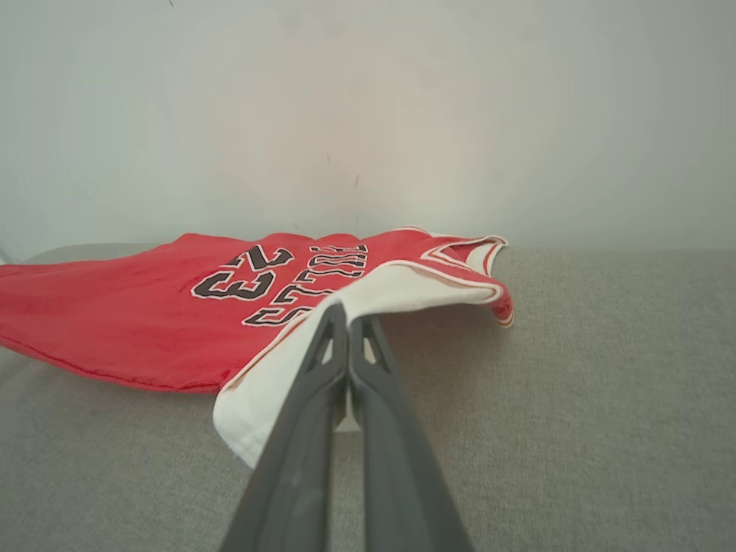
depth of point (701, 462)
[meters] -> 0.159 meters.
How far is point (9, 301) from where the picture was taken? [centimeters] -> 26.4 centimeters.
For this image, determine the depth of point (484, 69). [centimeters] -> 37.2 centimeters.
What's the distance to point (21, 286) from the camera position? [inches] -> 10.8 inches.
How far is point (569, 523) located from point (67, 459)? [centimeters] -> 27.0 centimeters.
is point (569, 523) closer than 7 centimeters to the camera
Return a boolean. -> False
